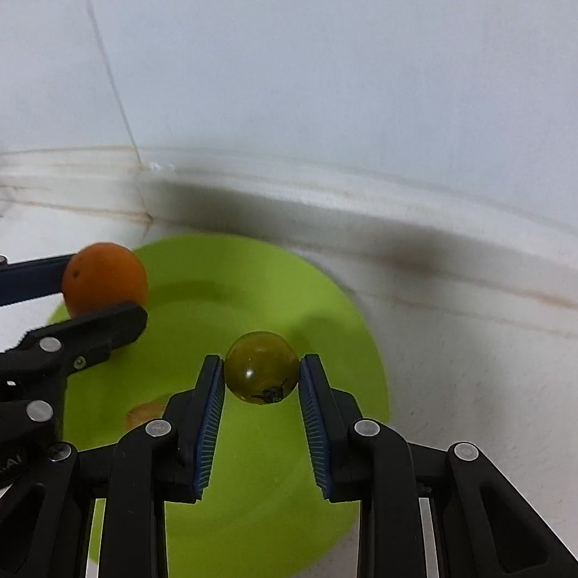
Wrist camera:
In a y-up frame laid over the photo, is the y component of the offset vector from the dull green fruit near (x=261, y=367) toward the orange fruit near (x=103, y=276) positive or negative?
Positive.

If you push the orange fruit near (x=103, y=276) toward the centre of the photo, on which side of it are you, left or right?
Left.

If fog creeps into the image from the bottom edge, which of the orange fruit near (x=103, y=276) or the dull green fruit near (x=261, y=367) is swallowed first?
The dull green fruit.

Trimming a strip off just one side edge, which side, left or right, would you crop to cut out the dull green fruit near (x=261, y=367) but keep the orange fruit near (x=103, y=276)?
Right.

